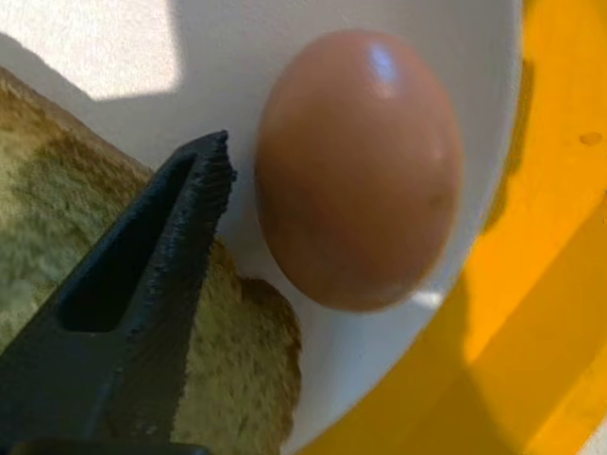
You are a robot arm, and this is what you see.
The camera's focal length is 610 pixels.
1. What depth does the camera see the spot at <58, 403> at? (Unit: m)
Looks like 0.069 m.
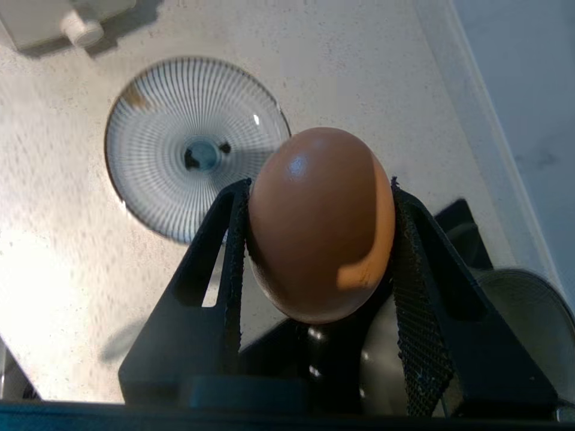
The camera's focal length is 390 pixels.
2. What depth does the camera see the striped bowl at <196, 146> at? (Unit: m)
Looks like 0.394 m.
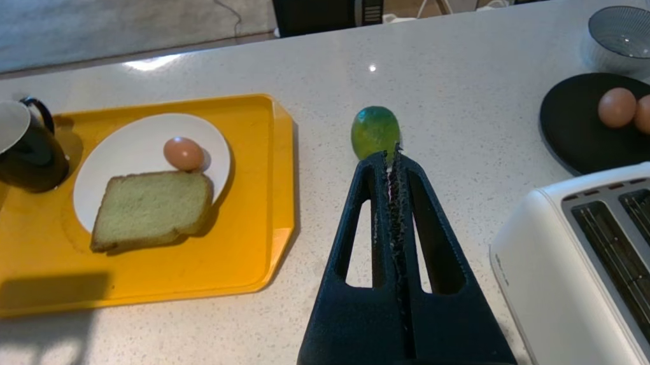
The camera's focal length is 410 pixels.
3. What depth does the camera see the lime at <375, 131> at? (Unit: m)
Looks like 0.505 m.
